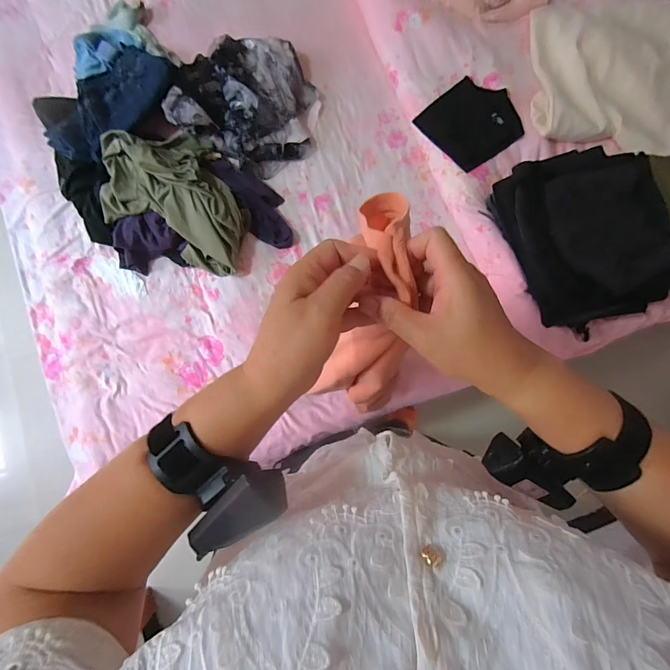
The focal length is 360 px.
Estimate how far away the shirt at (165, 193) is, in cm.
79.2
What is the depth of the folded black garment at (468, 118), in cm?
88.1
